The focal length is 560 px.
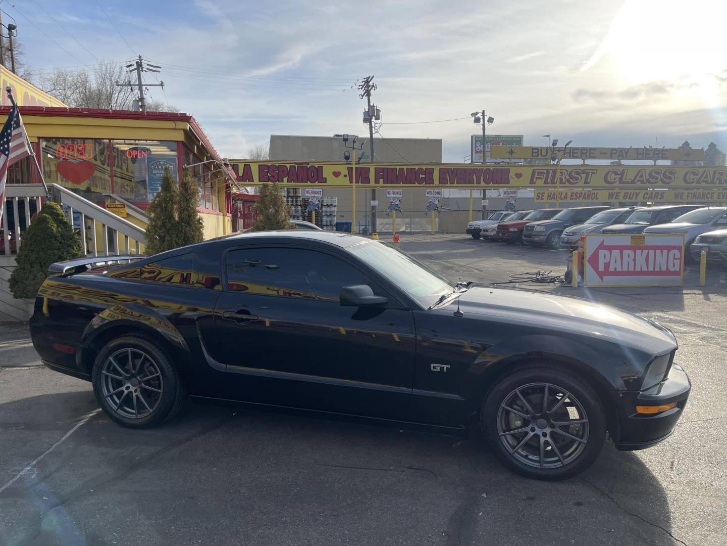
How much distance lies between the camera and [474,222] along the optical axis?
1179 inches

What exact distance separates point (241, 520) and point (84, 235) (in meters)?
6.85

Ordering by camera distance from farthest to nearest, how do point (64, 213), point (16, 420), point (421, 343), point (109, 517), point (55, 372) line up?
point (64, 213), point (55, 372), point (16, 420), point (421, 343), point (109, 517)

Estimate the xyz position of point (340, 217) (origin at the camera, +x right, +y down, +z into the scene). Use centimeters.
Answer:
(-204, -480, 4844)

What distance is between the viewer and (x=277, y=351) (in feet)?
12.9

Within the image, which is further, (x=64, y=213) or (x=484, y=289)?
(x=64, y=213)

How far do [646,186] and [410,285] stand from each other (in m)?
40.1

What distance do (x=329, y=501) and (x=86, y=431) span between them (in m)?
2.18

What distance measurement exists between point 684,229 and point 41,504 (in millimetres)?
15926

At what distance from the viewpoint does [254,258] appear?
13.7 feet

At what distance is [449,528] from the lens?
300 centimetres

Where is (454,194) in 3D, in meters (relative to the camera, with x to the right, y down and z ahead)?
(11.61, -10.06, 71.50)

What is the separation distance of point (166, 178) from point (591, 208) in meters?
18.9

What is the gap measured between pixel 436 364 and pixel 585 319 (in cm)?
107

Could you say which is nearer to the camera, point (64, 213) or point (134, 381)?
point (134, 381)

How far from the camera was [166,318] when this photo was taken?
4164 millimetres

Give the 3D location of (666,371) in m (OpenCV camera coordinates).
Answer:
(1.98, 0.64, 3.64)

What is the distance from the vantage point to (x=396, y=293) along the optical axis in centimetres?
383

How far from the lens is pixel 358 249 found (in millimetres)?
4230

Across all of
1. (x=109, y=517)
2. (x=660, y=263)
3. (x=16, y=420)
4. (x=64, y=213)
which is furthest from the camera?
(x=660, y=263)

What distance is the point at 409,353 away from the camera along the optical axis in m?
3.68

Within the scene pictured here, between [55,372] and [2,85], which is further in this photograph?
[2,85]

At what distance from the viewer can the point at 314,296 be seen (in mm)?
3963
